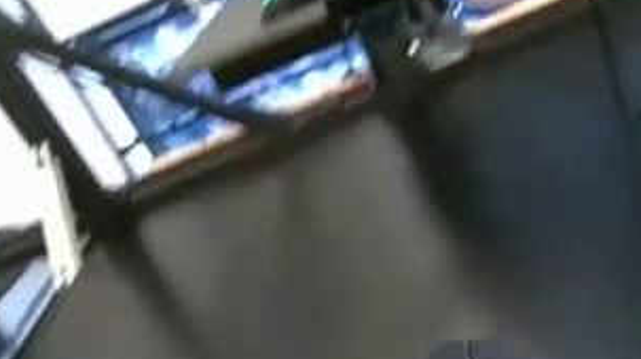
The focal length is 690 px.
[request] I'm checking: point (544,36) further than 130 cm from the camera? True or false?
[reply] false
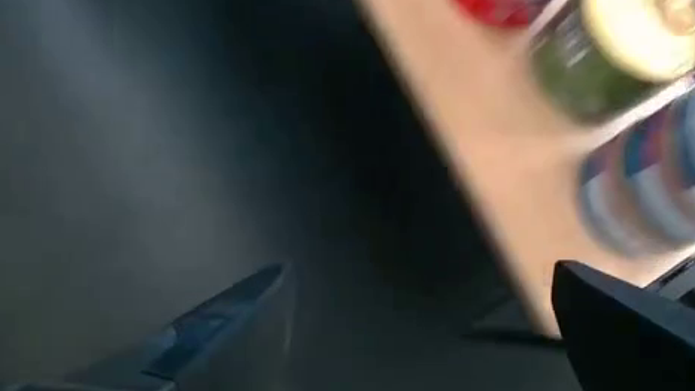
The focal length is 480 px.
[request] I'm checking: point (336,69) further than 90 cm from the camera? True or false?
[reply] false
